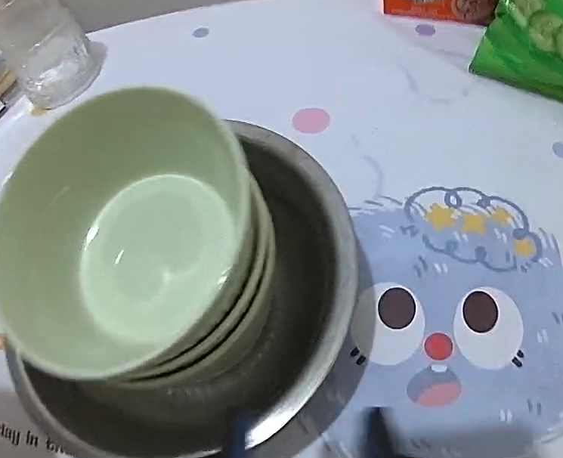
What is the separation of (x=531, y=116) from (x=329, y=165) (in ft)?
0.492

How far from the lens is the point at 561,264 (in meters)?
0.232

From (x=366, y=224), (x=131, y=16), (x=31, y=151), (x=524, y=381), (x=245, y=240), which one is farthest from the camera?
(x=131, y=16)

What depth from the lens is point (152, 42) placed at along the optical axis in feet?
1.306

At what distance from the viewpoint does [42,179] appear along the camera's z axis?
0.627ft

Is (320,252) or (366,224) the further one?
(366,224)

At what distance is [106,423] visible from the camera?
0.199 m

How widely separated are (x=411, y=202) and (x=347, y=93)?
0.101m

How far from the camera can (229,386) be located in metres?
0.224

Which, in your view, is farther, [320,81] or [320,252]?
[320,81]

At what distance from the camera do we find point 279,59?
35.2 cm

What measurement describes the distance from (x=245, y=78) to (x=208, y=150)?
178mm

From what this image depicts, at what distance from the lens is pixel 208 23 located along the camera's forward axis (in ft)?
1.299

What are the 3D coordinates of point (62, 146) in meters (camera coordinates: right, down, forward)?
(-0.098, -0.040, 0.191)

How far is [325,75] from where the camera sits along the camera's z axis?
0.333 meters

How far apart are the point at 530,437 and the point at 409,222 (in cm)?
13.7

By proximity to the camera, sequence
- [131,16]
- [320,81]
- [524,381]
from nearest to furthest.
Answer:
[524,381] → [320,81] → [131,16]

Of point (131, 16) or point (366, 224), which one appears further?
point (131, 16)

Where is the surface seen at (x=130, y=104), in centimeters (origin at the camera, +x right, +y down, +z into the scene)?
(-6.4, -5.5, 18.7)

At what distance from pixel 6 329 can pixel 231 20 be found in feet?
1.093

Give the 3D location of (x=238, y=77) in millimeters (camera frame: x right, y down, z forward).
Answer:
(-34, -118, 348)

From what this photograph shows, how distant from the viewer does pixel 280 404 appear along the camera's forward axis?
173 mm

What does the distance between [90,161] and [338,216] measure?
11.8 cm
